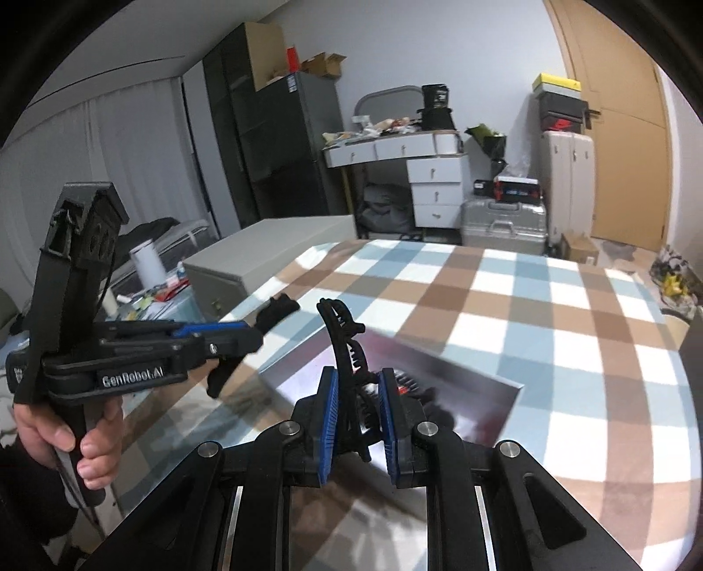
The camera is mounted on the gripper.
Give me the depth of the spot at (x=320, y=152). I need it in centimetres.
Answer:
Its depth is about 180 cm.
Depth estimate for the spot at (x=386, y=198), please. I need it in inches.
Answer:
Looks like 76 in.
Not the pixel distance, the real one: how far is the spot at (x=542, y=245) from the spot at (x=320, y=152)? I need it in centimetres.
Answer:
approx 164 cm
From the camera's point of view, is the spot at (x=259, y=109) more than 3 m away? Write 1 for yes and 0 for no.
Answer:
0
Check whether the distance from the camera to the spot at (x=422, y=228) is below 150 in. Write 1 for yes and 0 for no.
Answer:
1
